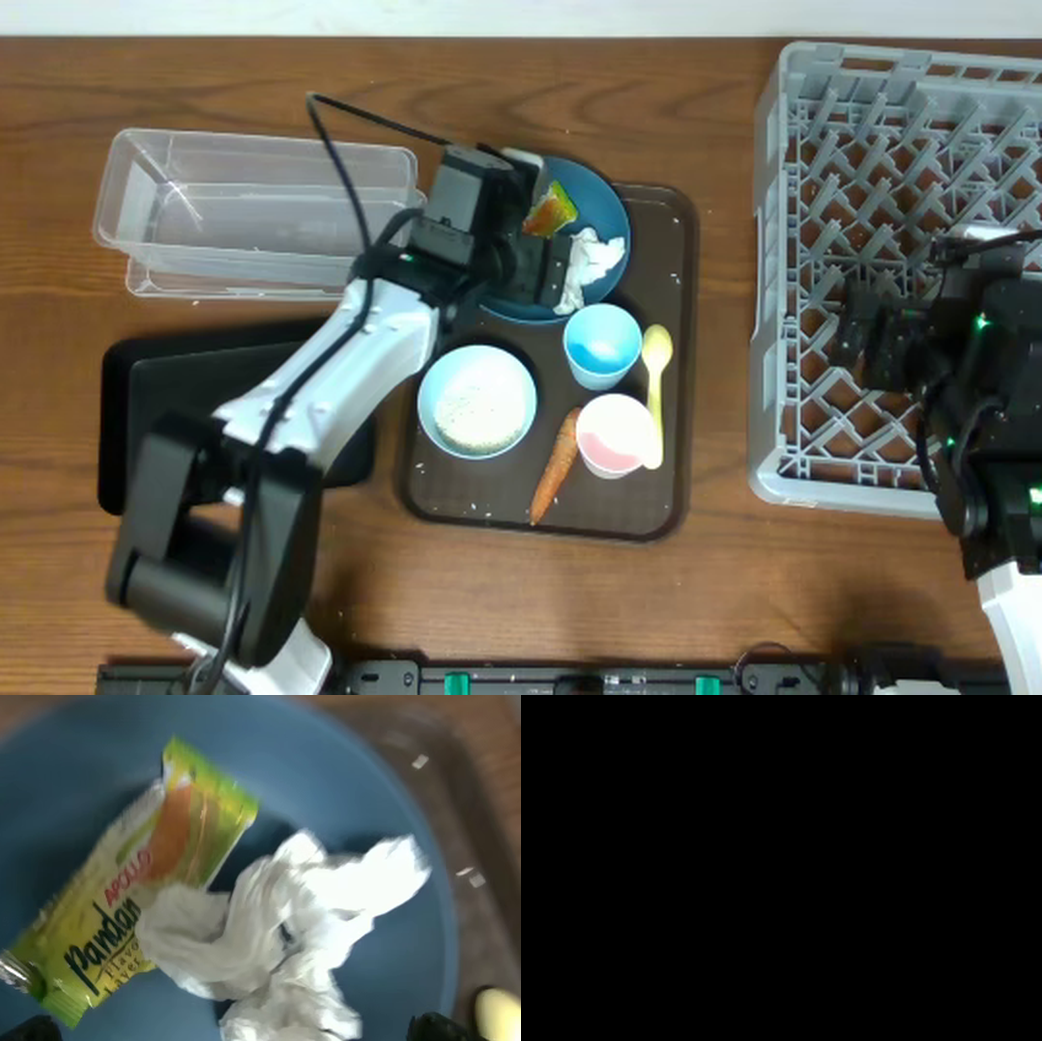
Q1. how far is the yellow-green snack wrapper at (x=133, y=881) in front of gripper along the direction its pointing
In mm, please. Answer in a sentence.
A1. Ignoring sideways offset, the yellow-green snack wrapper at (x=133, y=881) is ahead of the fingertips along the approach axis by 90 millimeters.

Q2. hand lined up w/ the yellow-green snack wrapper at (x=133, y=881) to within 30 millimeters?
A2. No

